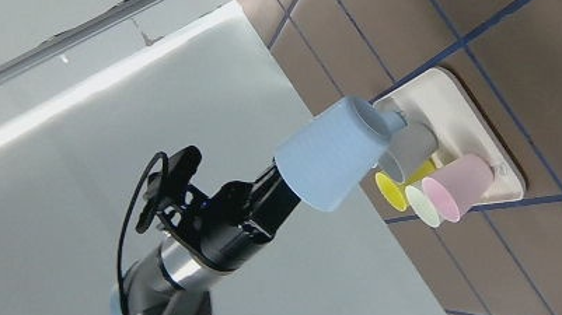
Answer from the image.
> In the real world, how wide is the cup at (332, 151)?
~0.075 m
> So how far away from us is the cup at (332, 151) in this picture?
~0.624 m
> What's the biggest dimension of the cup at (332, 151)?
~0.110 m
